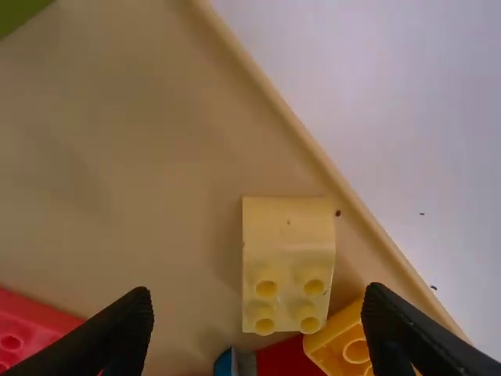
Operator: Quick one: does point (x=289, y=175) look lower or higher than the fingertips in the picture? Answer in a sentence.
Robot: Point (x=289, y=175) is higher in the picture.
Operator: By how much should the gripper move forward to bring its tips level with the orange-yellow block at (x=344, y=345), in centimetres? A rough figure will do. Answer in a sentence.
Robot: The gripper's remaining advance to be level with the orange-yellow block at (x=344, y=345) is 1 centimetre.
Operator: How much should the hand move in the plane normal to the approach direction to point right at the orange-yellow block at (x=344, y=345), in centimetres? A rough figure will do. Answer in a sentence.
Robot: In the end effector's frame, pointing the fingers straight at the orange-yellow block at (x=344, y=345) calls for a shift of 3 centimetres right and 3 centimetres down.
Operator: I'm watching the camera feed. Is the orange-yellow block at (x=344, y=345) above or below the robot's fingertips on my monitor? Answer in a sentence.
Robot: The orange-yellow block at (x=344, y=345) appears below the robot's fingertips in the picture.
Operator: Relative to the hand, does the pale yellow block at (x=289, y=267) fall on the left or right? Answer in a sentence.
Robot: The pale yellow block at (x=289, y=267) is positioned to the gripper's right.
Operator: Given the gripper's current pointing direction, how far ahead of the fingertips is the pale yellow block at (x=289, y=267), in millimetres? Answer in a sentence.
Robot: The axial distance from the jaws to the pale yellow block at (x=289, y=267) is 14 millimetres.
